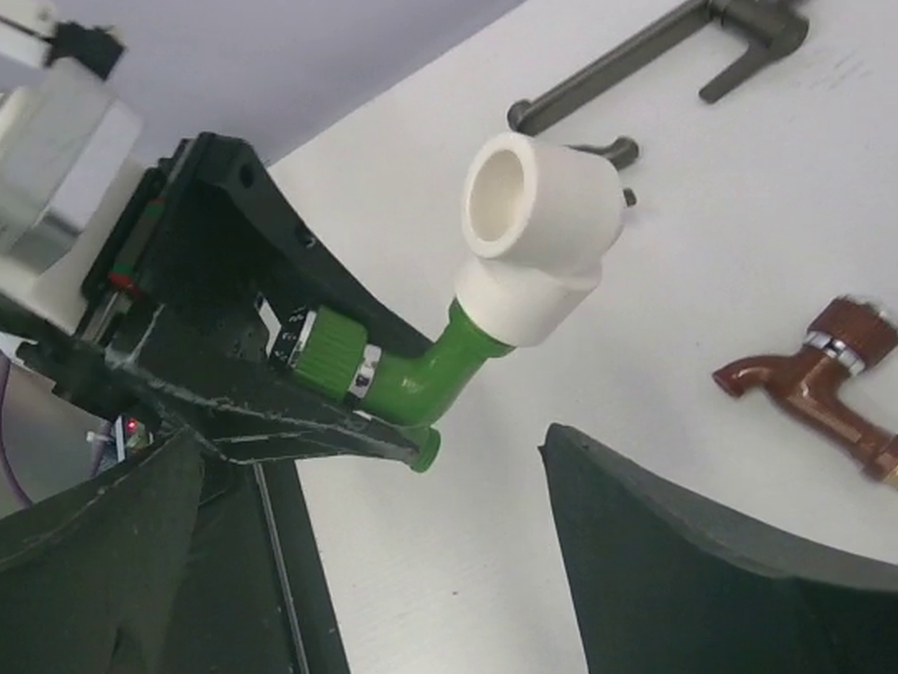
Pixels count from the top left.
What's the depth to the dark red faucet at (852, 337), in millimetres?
334
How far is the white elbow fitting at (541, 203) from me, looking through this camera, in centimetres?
16.0
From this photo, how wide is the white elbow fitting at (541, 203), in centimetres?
4.1
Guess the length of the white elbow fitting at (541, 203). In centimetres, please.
5.9
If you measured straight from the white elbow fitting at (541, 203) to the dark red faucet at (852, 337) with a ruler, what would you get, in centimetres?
27.1
